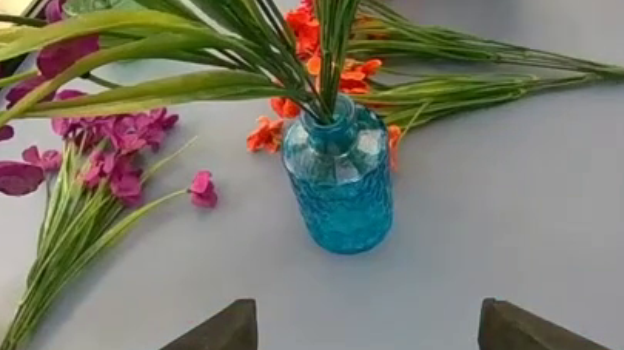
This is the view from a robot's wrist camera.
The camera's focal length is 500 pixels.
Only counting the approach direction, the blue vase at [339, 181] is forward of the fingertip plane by 17.2cm.
